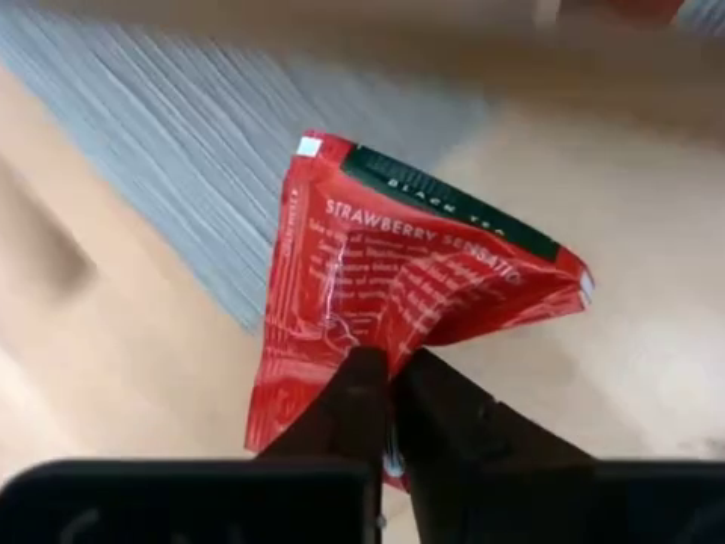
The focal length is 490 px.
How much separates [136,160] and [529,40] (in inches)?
4.51

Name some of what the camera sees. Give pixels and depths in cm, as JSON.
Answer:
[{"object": "red strawberry black tea sachet", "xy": [407, 295], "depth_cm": 10.2}]

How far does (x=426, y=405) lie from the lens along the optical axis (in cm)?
7.7

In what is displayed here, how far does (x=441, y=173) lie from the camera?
13.5 cm

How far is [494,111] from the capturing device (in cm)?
13.2

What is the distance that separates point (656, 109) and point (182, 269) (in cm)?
13.7

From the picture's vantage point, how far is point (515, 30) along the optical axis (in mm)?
130

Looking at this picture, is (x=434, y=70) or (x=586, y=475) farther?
(x=434, y=70)

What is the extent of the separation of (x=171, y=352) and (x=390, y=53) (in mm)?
108

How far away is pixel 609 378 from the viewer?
0.138 m

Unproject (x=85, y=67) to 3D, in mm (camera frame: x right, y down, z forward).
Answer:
(-81, -60, 139)

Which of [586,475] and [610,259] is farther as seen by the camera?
[610,259]

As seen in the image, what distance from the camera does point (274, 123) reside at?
5.41 inches

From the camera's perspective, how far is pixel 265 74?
0.446 ft

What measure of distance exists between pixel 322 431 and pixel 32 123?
13.9cm

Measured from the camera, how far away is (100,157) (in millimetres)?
142

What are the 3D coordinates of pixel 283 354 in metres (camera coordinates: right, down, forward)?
(-0.018, 0.019, 0.113)
